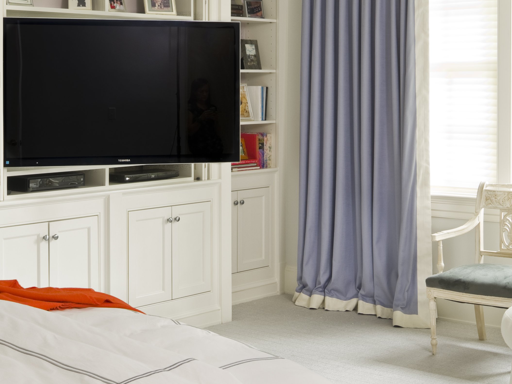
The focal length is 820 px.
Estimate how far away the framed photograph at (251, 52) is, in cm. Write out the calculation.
Edge pixels: (251, 39), (251, 69)
Physical size ~ 19.4 cm
Size in the image = 69 - 39 = 30 px
Depth = focal length * physical size / size in the image = 820 * 19.4 / 30 = 530.3 cm
